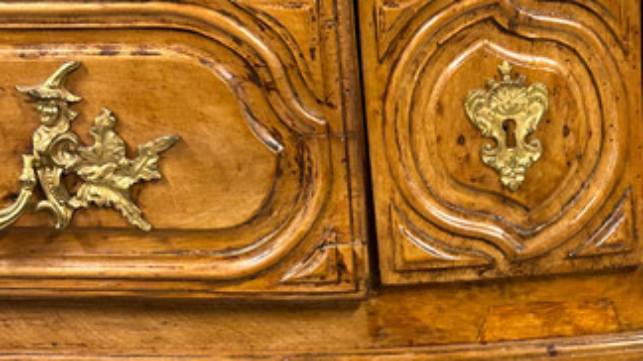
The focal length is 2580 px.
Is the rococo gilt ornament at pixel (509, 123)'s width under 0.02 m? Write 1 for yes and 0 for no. 0
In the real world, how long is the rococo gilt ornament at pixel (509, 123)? 0.08 m
